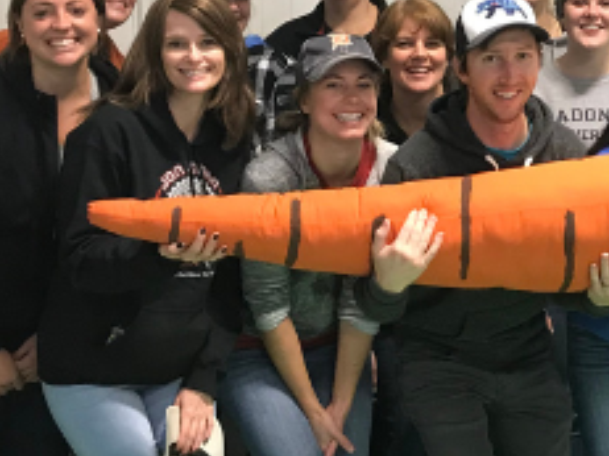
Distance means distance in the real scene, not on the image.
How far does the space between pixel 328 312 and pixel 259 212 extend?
1.39 ft

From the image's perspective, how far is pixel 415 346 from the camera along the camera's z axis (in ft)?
8.63

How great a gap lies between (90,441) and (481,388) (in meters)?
0.74

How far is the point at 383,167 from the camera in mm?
2724

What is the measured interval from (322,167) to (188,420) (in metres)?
0.55

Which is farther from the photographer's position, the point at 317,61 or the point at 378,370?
the point at 378,370

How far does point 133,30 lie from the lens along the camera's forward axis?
4538 millimetres

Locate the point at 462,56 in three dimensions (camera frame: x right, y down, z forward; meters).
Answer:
(0.30, -0.32, 2.61)

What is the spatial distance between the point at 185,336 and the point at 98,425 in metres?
0.23

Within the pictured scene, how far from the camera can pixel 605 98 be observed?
10.2 ft

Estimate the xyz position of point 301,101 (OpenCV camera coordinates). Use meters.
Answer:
(0.00, -0.25, 2.76)

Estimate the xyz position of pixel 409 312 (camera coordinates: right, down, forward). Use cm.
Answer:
(20, 16, 261)

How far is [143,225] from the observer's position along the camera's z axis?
2404mm

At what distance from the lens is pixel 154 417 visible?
2.73m

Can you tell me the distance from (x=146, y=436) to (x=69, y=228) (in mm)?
413

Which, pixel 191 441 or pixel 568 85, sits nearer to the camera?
pixel 191 441

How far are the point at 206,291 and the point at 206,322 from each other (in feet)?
0.20

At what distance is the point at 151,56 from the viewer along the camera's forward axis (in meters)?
2.73

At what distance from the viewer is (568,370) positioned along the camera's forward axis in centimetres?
281

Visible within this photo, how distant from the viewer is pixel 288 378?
2.75m
